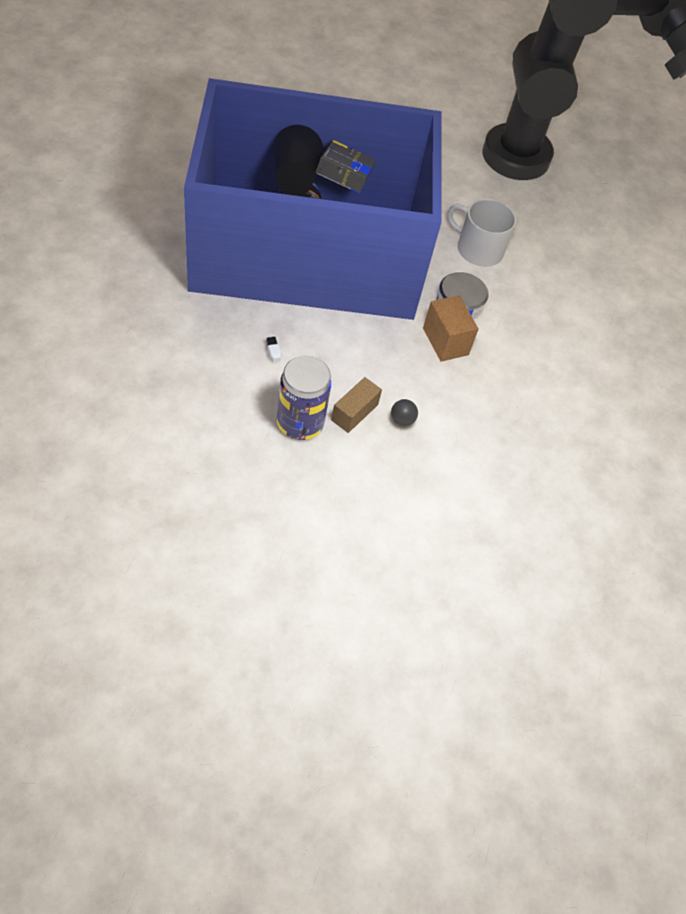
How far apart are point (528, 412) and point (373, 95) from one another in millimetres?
806

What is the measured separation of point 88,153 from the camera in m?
1.628

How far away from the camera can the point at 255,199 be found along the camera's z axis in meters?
1.308

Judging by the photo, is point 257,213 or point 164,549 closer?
point 164,549

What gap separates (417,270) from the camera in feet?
4.623

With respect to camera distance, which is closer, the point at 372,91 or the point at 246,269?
the point at 246,269

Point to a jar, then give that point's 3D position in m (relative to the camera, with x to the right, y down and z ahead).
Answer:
(304, 397), at (-0.055, -0.084, 1.259)

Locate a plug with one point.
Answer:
(273, 349)

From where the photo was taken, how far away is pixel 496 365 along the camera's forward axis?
1.476 m

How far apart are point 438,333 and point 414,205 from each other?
0.913 ft

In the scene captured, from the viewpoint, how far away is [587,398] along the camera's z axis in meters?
1.462

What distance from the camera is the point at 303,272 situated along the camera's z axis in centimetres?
142.9

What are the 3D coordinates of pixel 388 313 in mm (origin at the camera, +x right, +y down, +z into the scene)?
(76, -240, 1498)

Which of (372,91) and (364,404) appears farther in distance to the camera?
(372,91)

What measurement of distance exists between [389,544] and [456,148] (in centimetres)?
89.4

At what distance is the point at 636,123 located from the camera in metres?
1.875

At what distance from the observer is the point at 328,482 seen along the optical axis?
4.321 feet

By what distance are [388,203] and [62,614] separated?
91.8cm

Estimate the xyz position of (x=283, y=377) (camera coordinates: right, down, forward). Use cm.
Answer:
(-8.4, -11.3, 126.2)
